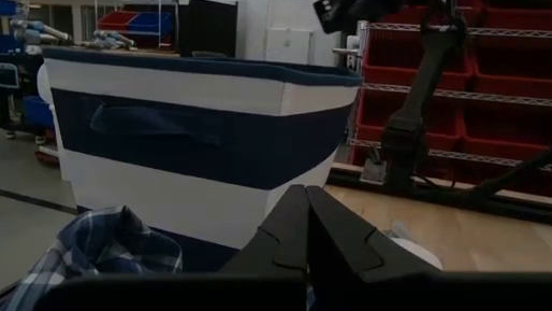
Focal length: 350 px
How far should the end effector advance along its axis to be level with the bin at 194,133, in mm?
179 mm

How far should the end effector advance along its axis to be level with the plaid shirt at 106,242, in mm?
63 mm

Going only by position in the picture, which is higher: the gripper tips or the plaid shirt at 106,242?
the gripper tips

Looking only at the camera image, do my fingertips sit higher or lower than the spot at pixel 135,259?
higher

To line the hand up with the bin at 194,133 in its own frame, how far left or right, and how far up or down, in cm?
8.0 cm to the left; 3.7 cm down

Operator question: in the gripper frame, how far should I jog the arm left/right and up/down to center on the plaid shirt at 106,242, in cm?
10.4 cm to the left; 6.1 cm down

